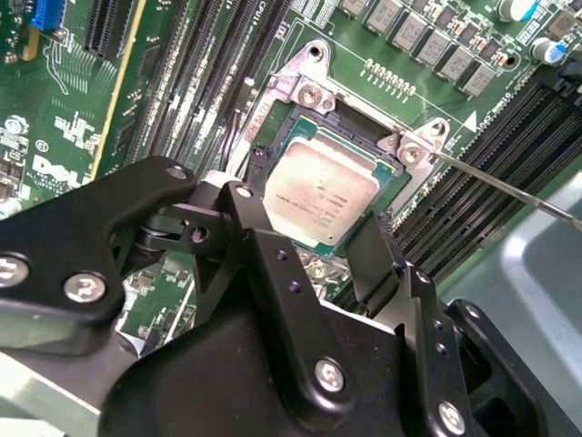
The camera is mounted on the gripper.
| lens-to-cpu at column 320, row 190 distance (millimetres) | 149 |
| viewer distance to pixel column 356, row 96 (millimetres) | 136 |
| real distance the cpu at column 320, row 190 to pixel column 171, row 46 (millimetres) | 77 |
